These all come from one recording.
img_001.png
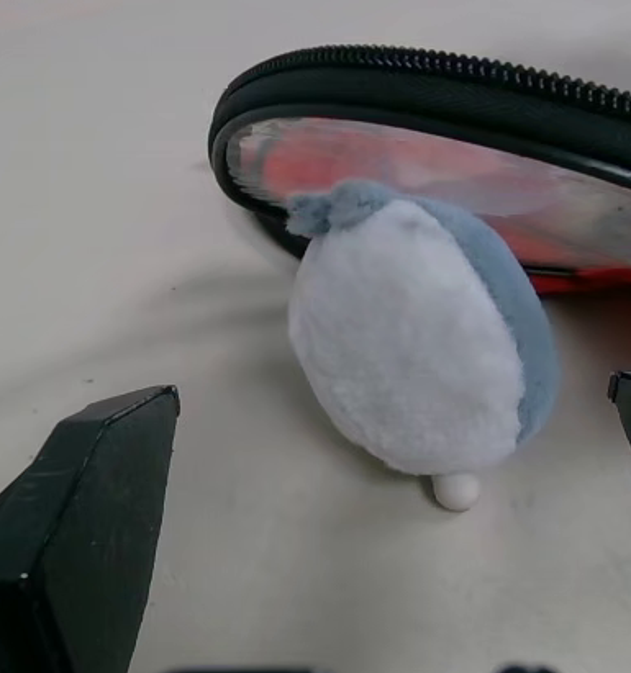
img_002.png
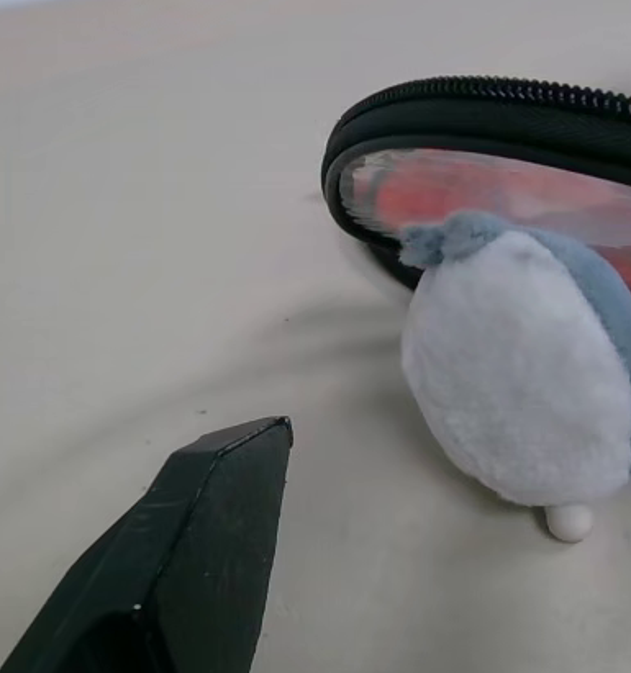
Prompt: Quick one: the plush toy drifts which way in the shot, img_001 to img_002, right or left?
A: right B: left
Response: A

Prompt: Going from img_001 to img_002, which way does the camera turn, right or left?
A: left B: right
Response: A

